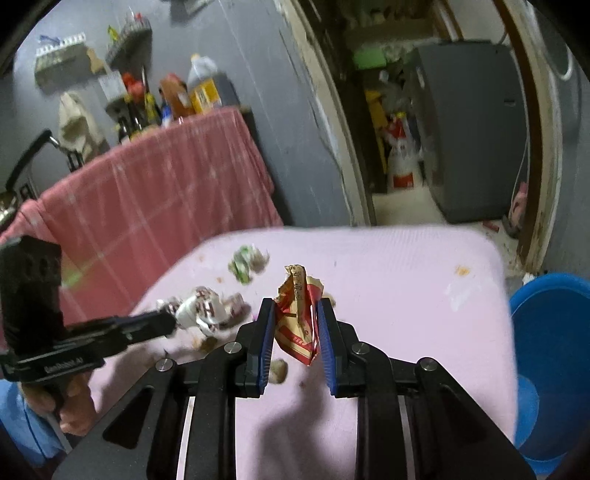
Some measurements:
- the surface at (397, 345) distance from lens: 13.1 centimetres
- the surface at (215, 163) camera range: 48.3 centimetres
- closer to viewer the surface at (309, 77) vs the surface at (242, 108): the surface at (309, 77)
